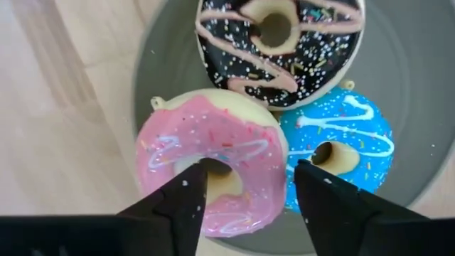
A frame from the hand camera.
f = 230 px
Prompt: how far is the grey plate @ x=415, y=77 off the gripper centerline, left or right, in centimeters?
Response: 11.8 cm right

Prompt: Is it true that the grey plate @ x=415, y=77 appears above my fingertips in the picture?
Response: yes

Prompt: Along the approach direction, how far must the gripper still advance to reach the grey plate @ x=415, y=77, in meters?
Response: 0.063 m

